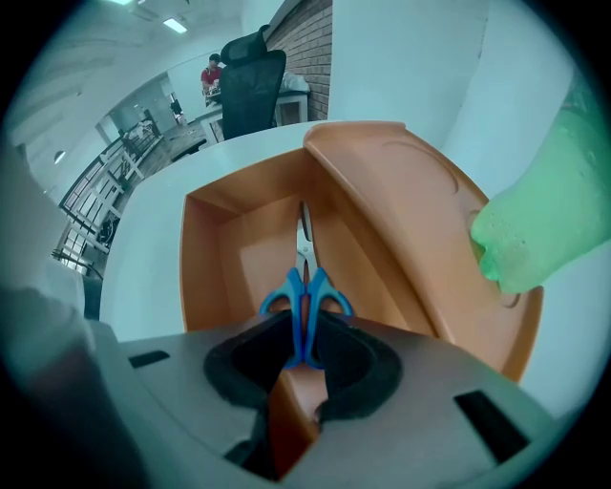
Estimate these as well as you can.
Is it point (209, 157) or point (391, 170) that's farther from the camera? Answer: point (209, 157)
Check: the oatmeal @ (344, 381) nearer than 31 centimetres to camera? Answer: not in frame
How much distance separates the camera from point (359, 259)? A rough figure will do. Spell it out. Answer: thirteen centimetres
